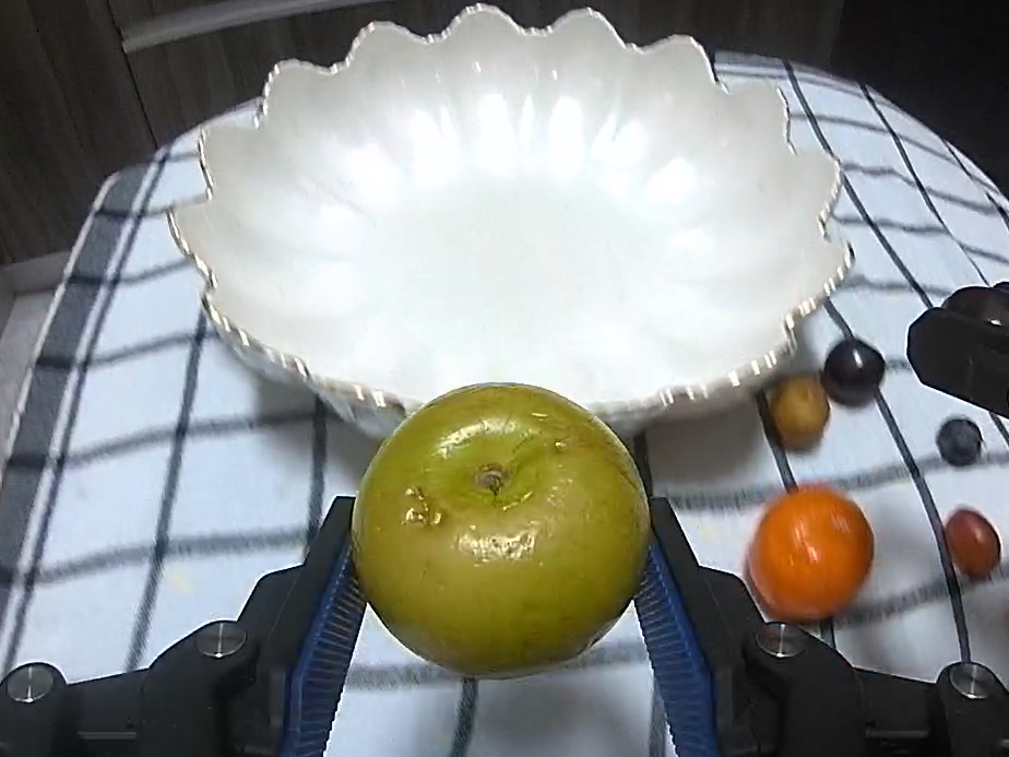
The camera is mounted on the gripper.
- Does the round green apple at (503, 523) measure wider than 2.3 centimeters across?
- Yes.
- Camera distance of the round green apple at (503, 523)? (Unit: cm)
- 8.8 centimeters.
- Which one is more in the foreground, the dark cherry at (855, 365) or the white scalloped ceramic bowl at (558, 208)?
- The dark cherry.
